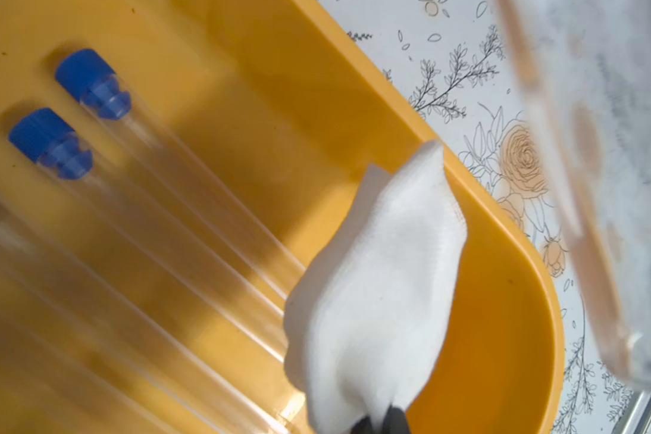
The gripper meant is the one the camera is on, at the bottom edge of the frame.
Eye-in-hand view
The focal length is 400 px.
Side offset from my fingertips to the tray located at 507,400 (m)? No need to be exact.
right by 0.05
The tray located at 507,400: still ahead of the fingertips after they advance 0.096 m in the direction they face? Answer yes or no.
no
